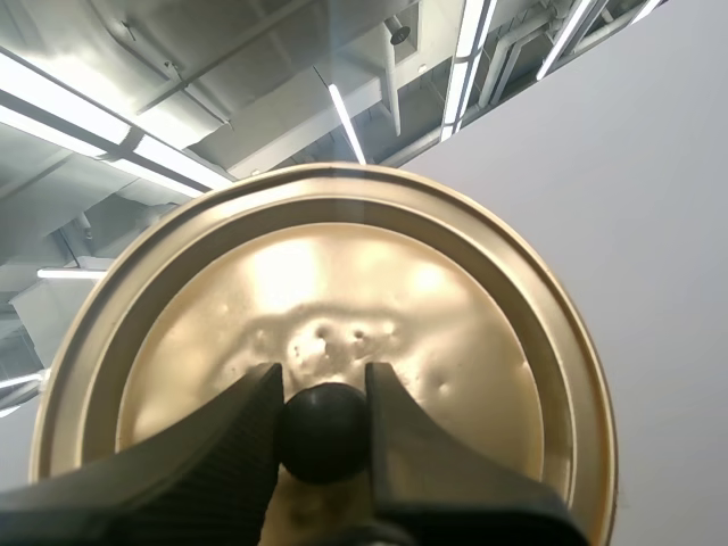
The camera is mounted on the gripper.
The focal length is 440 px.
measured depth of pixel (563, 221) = 0.486 m
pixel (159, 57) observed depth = 2.173 m
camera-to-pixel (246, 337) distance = 0.145 m
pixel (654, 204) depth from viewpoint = 0.463 m
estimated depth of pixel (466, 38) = 2.301 m
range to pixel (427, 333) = 0.146 m
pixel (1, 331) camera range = 3.540 m
